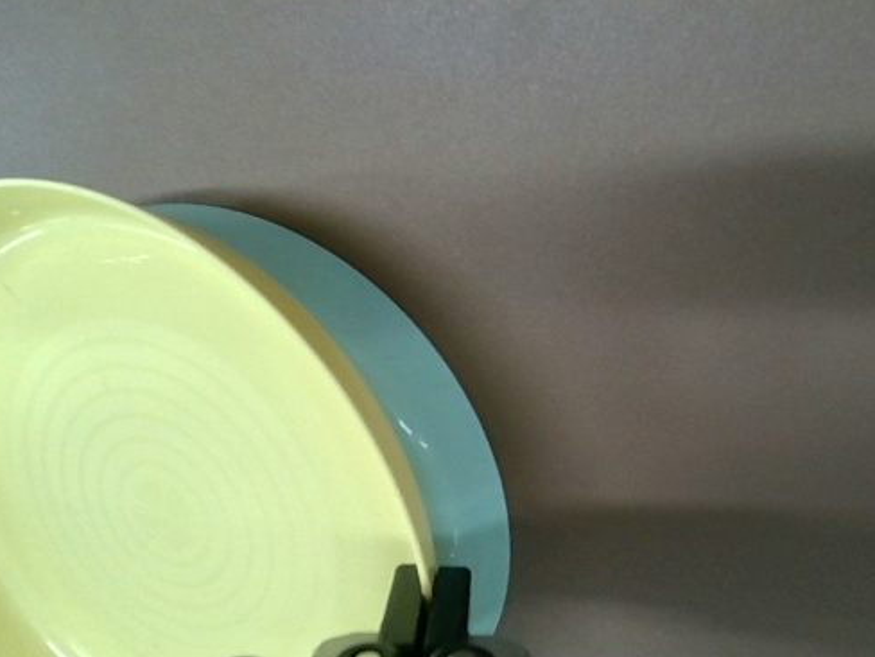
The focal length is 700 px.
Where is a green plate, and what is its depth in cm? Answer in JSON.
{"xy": [454, 464], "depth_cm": 17.5}
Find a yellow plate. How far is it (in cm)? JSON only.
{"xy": [137, 464], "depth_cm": 19.3}
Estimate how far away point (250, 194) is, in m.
0.178
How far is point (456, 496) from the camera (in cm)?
17.6
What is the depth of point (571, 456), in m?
0.173
